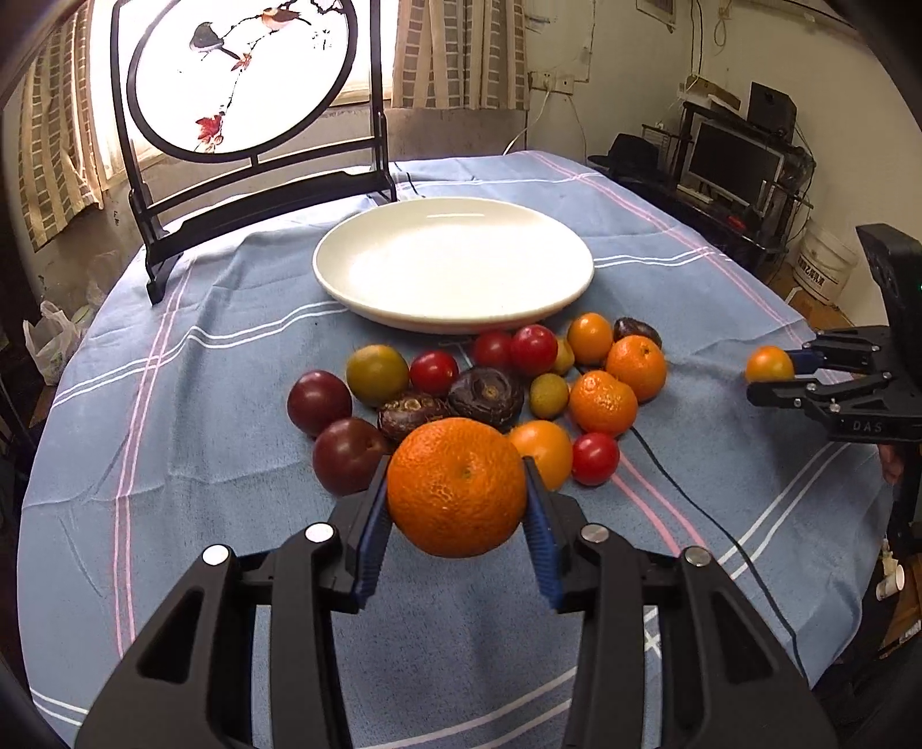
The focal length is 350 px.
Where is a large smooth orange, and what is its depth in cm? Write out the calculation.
Position in the image: (456, 477)
Edge pixels: (387, 487), (525, 487)
Size in the image = 525 − 387 = 138 px
True size ≈ 4.0 cm
Distance from the camera = focal length × true size / size in the image = 350 × 4.0 / 138 = 10.1 cm
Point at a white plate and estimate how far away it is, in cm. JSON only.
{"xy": [430, 264], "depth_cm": 33.1}
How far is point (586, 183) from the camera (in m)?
0.555
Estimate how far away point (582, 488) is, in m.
0.183
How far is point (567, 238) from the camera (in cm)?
33.5
